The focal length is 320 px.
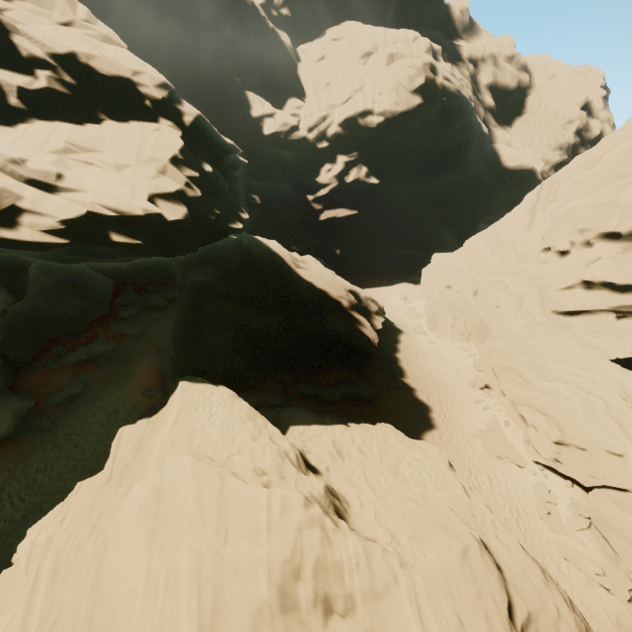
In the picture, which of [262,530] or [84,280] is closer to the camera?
[262,530]

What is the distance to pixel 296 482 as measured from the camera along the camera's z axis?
9516 millimetres

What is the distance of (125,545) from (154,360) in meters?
22.1

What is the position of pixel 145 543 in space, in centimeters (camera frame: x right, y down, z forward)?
(-375, 501, 695)

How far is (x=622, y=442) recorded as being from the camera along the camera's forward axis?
17.5m

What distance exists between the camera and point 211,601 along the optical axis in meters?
6.38

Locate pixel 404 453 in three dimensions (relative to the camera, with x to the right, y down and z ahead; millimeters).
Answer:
(3885, 6055, 13891)

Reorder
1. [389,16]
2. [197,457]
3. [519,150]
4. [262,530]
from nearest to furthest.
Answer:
[262,530], [197,457], [389,16], [519,150]

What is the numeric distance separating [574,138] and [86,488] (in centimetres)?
10667

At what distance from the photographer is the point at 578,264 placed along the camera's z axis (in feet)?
86.5

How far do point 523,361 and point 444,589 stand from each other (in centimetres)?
2078

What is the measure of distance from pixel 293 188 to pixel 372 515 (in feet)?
172

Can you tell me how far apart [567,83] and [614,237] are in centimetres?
8587

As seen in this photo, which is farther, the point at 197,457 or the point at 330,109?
the point at 330,109

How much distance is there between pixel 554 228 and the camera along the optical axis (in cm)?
2789

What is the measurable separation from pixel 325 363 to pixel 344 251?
36.2 m

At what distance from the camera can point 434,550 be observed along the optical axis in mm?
8922

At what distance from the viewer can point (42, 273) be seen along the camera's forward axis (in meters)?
24.7

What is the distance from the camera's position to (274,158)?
5516cm

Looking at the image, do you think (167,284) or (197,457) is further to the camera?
(167,284)

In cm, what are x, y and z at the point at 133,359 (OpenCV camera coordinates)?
(-1602, 386, 2778)

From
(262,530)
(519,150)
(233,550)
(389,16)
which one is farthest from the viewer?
(519,150)

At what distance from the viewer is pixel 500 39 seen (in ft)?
254
